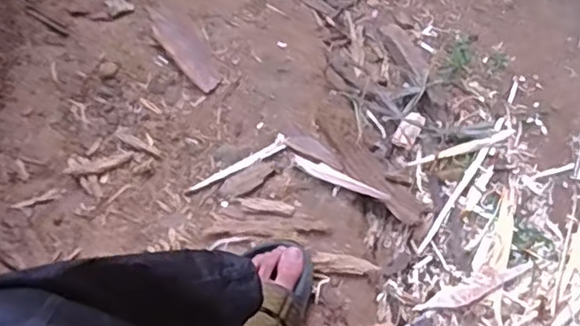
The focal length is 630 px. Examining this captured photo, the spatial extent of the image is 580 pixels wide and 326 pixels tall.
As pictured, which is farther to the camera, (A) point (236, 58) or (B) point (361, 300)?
(A) point (236, 58)

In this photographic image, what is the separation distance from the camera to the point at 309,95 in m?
0.88

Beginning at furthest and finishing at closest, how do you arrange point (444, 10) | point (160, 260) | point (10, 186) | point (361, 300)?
point (444, 10), point (10, 186), point (361, 300), point (160, 260)

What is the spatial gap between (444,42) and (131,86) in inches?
18.36

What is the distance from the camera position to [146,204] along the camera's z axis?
2.775ft

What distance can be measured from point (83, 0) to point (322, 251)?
0.54 meters

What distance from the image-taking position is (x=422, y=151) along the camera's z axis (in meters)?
0.88

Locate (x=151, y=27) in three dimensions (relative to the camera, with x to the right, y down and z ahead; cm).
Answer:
(-19.6, -20.1, 98.0)

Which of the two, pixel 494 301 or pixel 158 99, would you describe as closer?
pixel 494 301

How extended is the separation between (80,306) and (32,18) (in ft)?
2.33

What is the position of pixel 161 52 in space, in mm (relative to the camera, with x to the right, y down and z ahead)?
(-178, -160, 955)

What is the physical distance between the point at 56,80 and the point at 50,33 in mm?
84

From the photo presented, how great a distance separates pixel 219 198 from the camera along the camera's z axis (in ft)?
2.74

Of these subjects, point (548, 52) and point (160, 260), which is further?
point (548, 52)

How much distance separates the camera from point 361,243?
0.81m

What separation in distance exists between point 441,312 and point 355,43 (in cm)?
43.7

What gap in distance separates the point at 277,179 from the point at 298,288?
0.15m

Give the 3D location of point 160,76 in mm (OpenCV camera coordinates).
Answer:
(-175, -123, 937)

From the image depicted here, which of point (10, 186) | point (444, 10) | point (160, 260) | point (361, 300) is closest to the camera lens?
point (160, 260)

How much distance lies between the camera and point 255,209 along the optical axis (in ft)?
2.64

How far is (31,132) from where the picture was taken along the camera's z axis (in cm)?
90.1

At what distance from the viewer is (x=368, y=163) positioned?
85.2cm

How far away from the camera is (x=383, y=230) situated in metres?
0.83
